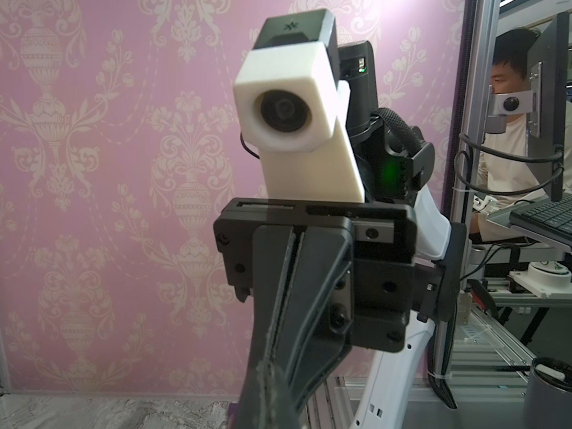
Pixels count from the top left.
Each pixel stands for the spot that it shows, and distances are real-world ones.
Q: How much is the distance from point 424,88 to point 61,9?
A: Roughly 69.8 cm.
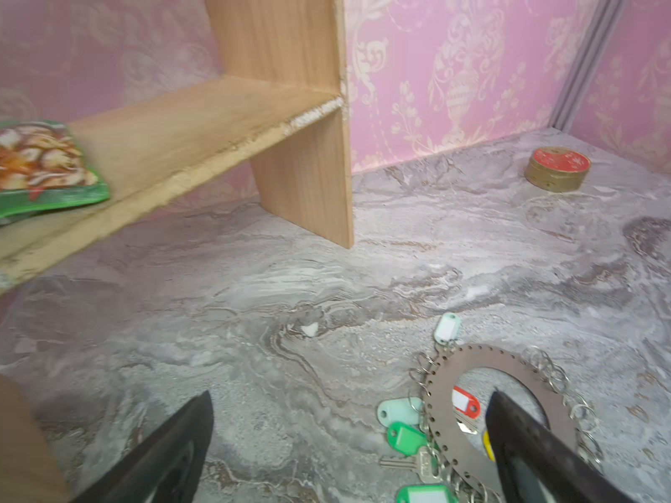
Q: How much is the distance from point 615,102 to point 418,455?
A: Roughly 83.5 cm.
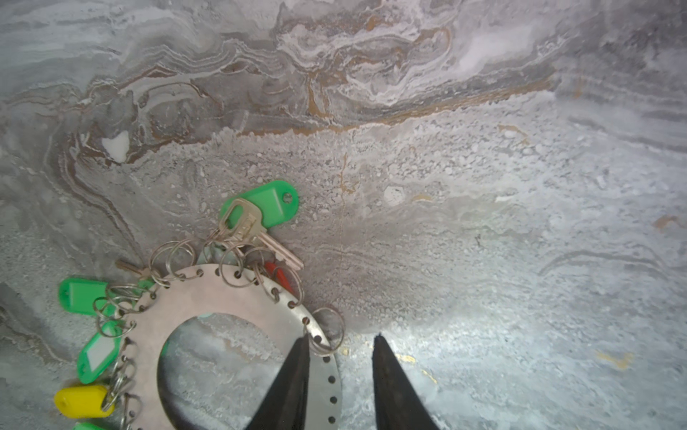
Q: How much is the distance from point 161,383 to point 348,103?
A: Roughly 20.4 cm.
